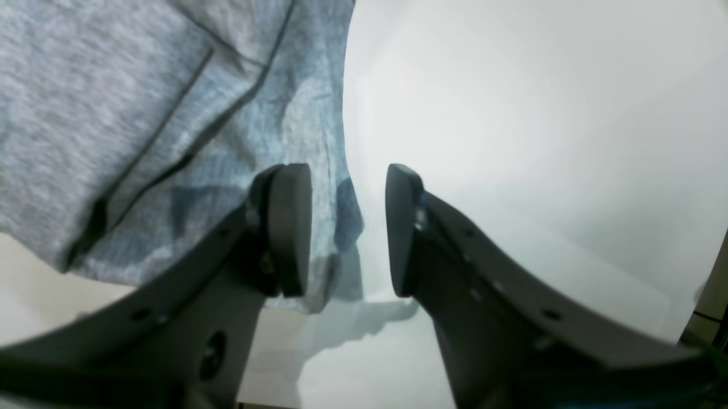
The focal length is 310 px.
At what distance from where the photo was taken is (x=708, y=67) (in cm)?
19.8

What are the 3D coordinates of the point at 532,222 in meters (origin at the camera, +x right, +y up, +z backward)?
(0.105, -0.011, -0.194)

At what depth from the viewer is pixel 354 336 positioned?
0.602ft

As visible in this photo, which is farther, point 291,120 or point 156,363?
point 291,120

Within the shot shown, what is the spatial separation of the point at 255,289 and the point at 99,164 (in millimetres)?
68

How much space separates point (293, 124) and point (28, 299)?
13.9 cm

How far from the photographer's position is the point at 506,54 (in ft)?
0.525

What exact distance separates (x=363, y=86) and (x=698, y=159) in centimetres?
25.1

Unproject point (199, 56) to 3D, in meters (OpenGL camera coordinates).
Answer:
(-0.056, 0.051, -0.106)

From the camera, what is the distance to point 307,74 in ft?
0.442

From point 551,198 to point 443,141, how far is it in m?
0.085

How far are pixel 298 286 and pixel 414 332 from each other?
12.6cm

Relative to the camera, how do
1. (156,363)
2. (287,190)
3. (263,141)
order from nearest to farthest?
(156,363) < (287,190) < (263,141)

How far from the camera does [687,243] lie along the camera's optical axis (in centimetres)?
24.3

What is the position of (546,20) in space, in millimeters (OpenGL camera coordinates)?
(94, 96, -161)

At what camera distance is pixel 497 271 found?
0.066m

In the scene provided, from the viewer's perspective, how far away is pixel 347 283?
0.172m

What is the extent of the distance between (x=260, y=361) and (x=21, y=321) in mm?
108

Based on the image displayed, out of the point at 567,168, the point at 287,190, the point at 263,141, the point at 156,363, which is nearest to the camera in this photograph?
the point at 156,363

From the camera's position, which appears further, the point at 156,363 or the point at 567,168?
the point at 567,168

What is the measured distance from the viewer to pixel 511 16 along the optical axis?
15.6 centimetres

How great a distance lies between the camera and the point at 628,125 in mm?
193

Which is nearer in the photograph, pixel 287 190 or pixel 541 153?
pixel 287 190
